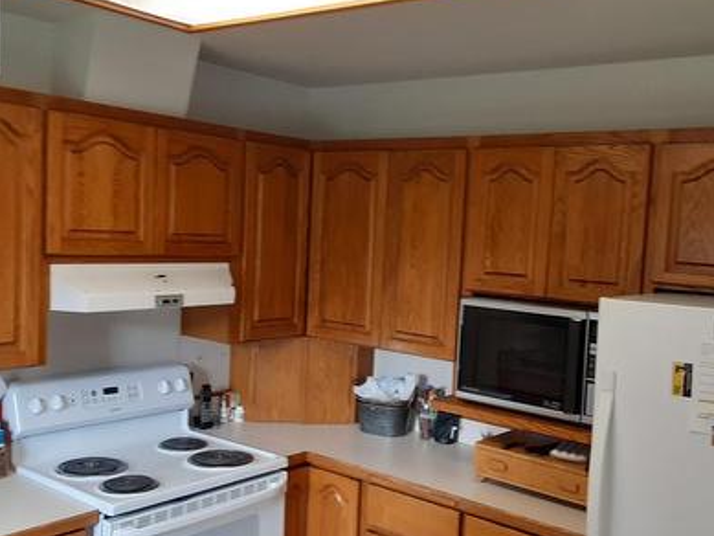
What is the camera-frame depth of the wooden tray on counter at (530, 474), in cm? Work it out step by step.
Edge pixels: (474, 451), (587, 477)
True span across the view ≈ 38.9 cm
Apparent span = √((587 − 474)² + (477 − 451)²) = 116 px
Focal length ≈ 770 px
Distance from the camera = focal length × true span / apparent span = 770 × 38.9 / 116 = 258.2 cm
